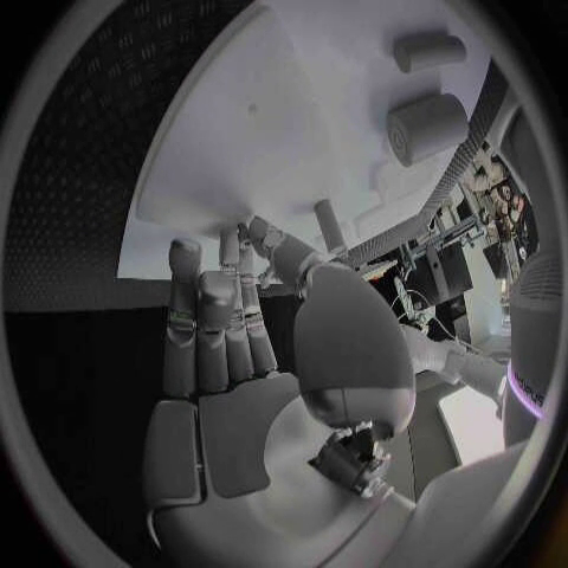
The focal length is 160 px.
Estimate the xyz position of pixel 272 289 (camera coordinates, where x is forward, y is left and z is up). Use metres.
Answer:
(0.468, 0.020, -0.014)

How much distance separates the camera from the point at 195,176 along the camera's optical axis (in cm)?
7.2

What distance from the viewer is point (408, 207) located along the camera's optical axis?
22.3 centimetres

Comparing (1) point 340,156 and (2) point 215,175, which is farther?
(1) point 340,156

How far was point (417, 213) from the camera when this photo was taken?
0.905ft

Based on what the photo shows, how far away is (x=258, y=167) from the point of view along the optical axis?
0.083m

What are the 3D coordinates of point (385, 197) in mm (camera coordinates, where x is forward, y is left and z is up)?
(172, -139, 91)

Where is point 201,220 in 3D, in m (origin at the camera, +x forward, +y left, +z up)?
(0.103, 0.056, 0.036)

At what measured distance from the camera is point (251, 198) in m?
0.103

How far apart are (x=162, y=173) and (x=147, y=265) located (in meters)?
0.112

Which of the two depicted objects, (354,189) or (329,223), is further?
(354,189)

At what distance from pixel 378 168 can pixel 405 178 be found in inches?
2.30

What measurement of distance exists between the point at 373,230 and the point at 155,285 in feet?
1.291

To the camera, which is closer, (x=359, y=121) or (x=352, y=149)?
(x=359, y=121)

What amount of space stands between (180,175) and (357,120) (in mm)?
112

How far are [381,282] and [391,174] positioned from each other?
2.574 m

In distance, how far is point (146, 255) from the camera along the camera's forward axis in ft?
0.391

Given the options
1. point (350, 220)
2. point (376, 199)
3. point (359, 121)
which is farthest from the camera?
point (350, 220)

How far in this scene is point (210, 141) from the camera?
59mm

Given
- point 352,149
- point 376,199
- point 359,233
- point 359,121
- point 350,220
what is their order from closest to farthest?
point 359,121, point 352,149, point 376,199, point 350,220, point 359,233

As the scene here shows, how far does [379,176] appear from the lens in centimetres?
13.4

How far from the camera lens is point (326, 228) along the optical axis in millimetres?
127

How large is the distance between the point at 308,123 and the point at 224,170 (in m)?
0.050
